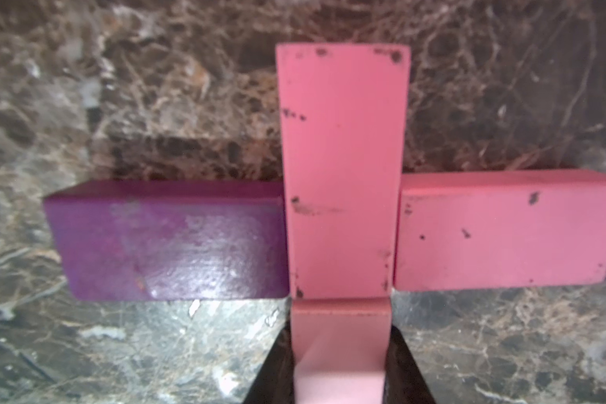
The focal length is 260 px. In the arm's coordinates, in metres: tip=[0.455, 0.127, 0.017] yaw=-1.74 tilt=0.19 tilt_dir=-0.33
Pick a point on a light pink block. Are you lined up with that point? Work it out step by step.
Light pink block: pixel (339, 370)
Where the gripper would land: (337, 338)
Error right in the picture ≈ 0.001 m
Error up in the picture ≈ 0.001 m
Picture right, in the arm's axes = (cos(yaw), sin(yaw)) = (cos(-1.74), sin(-1.74)) = (-0.168, -0.986)
Picture up, in the arm's axes = (-sin(yaw), cos(yaw)) = (0.986, -0.168)
Move = error right × picture right + error up × picture up = 0.001 × (-0.168, -0.986) + 0.001 × (0.986, -0.168) = (0.001, -0.001) m
Target = tip + move = (0.455, 0.127) + (0.001, -0.001) = (0.456, 0.126) m
Distance to move = √(0.001² + (-0.001)²) = 0.001 m
Lined up (within 0.02 m)? 0.001 < 0.02, so yes
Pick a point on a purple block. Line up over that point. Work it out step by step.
Purple block: pixel (167, 239)
Where the gripper would land: (337, 338)
Error right in the picture ≈ -0.045 m
Error up in the picture ≈ 0.043 m
Picture right, in the arm's axes = (cos(yaw), sin(yaw)) = (cos(-1.74), sin(-1.74)) = (-0.168, -0.986)
Picture up, in the arm's axes = (-sin(yaw), cos(yaw)) = (0.986, -0.168)
Move = error right × picture right + error up × picture up = -0.045 × (-0.168, -0.986) + 0.043 × (0.986, -0.168) = (0.050, 0.037) m
Target = tip + move = (0.455, 0.127) + (0.050, 0.037) = (0.505, 0.164) m
Distance to move = √(0.050² + 0.037²) = 0.062 m
Lined up before moving (within 0.02 m)? 0.062 ≥ 0.02, so no
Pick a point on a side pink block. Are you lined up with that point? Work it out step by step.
Side pink block: pixel (508, 232)
Where the gripper would land: (337, 338)
Error right in the picture ≈ 0.045 m
Error up in the picture ≈ 0.045 m
Picture right, in the arm's axes = (cos(yaw), sin(yaw)) = (cos(-1.74), sin(-1.74)) = (-0.168, -0.986)
Picture up, in the arm's axes = (-sin(yaw), cos(yaw)) = (0.986, -0.168)
Move = error right × picture right + error up × picture up = 0.045 × (-0.168, -0.986) + 0.045 × (0.986, -0.168) = (0.037, -0.052) m
Target = tip + move = (0.455, 0.127) + (0.037, -0.052) = (0.492, 0.075) m
Distance to move = √(0.037² + (-0.052)²) = 0.064 m
Lined up (within 0.02 m)? 0.064 ≥ 0.02, so no
